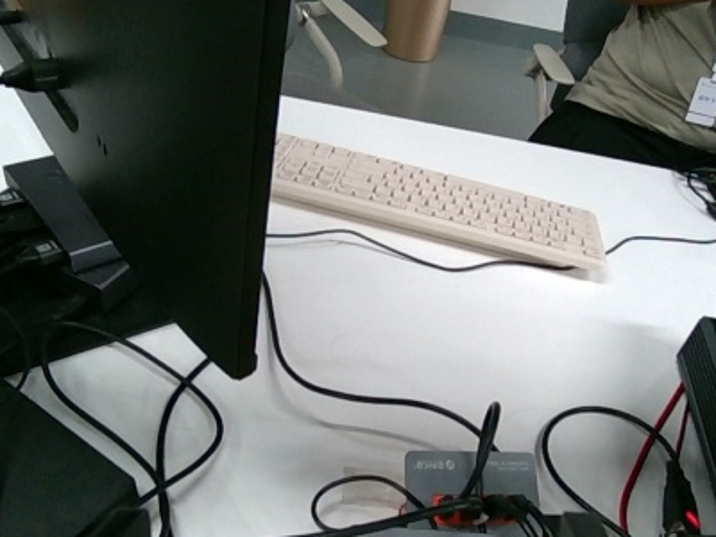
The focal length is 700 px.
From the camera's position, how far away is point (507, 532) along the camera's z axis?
440 mm

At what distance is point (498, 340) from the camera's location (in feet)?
2.024

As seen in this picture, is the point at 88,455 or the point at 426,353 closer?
the point at 88,455

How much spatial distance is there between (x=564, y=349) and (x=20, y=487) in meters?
0.443

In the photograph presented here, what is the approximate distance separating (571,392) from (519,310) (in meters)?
0.103

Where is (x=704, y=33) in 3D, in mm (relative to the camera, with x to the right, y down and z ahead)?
(601, -409, 1174)

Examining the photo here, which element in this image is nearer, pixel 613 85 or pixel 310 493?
pixel 310 493

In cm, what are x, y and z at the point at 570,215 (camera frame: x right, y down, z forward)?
(23.8, -5.9, 76.6)

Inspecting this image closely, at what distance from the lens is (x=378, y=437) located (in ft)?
1.697

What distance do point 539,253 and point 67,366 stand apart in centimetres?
45.1

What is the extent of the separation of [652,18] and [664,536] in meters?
1.035

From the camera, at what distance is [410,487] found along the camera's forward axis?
0.452 meters

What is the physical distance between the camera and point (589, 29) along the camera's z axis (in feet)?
4.820

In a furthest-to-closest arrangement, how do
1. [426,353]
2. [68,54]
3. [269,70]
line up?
[426,353], [68,54], [269,70]

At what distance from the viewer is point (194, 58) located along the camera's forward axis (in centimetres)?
29.4

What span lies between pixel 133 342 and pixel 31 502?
0.156 meters

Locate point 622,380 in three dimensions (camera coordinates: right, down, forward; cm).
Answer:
(23.6, 10.0, 60.2)

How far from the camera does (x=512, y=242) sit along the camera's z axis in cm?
71.0

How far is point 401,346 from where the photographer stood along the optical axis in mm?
595

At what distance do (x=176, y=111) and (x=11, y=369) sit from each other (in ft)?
0.922

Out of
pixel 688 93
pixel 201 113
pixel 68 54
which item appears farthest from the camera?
pixel 688 93

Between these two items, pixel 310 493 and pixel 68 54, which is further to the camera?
pixel 310 493

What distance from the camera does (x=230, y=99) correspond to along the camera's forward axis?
0.283m
